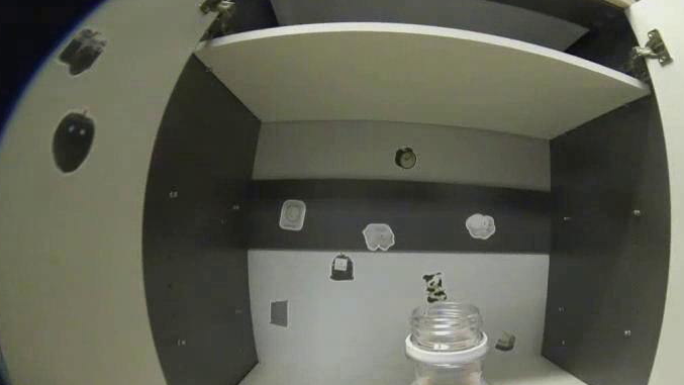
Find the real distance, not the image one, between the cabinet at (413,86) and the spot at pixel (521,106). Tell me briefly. It comes to 148 mm.
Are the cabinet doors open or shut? The cabinet doors are open.
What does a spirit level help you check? It helps you check whether a surface is level or upright.
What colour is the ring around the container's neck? White
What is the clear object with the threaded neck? It is a clear bottle or jar.
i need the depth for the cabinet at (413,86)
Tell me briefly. Around 378 mm.
